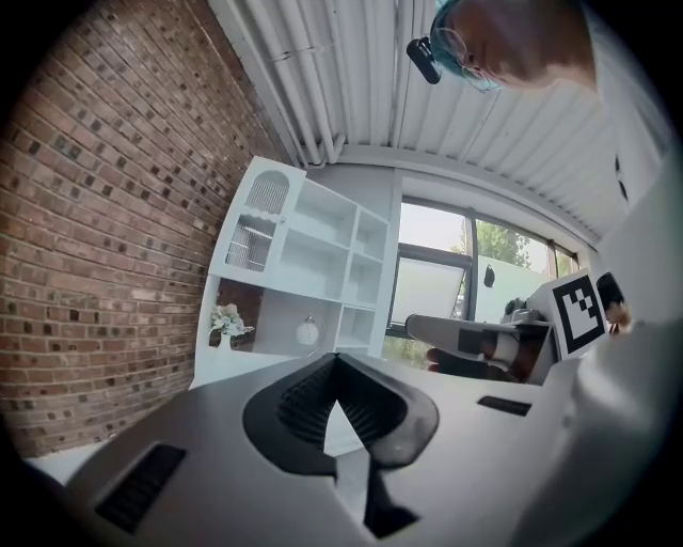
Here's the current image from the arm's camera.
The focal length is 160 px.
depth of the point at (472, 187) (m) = 1.4
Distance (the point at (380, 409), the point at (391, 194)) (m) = 1.7
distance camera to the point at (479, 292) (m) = 1.5
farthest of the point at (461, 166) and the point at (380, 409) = point at (461, 166)
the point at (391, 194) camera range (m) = 1.5
